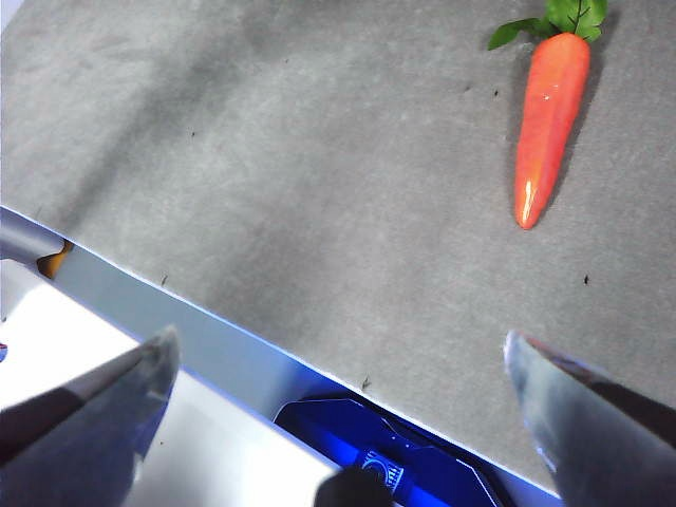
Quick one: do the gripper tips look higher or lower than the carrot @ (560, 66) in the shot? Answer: The gripper tips are lower in the shot.
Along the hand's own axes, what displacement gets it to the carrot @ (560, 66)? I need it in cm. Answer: You'd move 14.8 centimetres to the right, 7.3 centimetres up and 23.7 centimetres forward.
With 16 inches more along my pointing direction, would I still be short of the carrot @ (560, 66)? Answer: No.
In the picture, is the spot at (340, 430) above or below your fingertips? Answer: In the picture, the spot at (340, 430) is below the fingertips.
